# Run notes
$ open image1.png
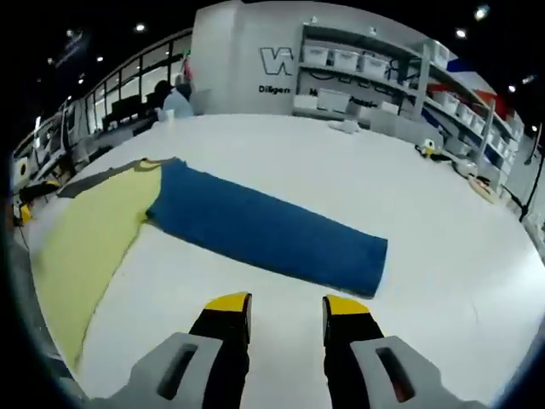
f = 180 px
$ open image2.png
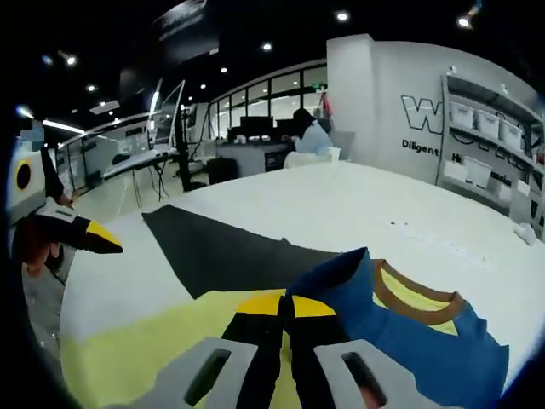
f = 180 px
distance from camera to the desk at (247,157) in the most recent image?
about 86.7 inches

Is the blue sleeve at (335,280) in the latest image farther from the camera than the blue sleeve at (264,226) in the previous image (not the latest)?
nope

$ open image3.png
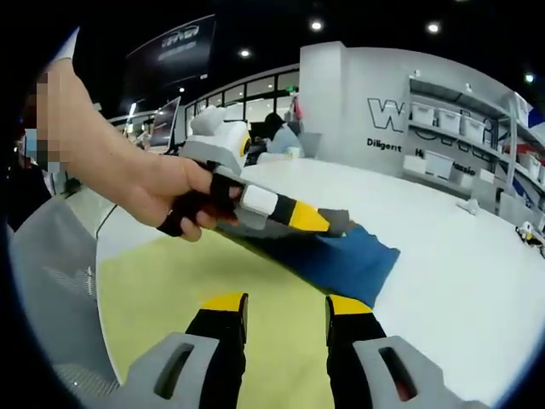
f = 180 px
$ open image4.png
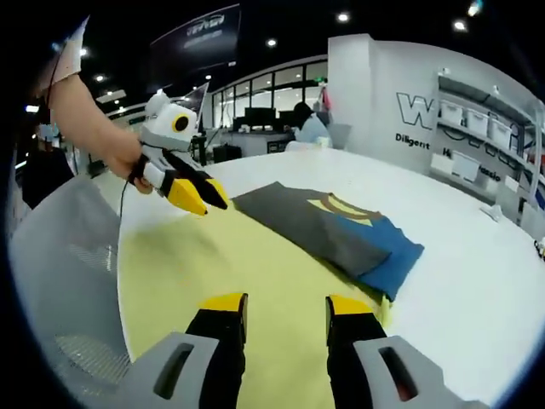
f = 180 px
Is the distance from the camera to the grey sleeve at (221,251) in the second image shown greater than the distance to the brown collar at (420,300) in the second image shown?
yep

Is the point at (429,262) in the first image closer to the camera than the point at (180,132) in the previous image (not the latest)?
yep

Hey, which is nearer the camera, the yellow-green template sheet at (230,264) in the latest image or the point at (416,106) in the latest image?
the yellow-green template sheet at (230,264) in the latest image

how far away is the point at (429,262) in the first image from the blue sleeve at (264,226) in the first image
about 8.8 inches

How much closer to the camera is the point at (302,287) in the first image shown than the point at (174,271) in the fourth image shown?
1.6 inches

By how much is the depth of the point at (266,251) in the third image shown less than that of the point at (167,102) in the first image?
48.5 inches

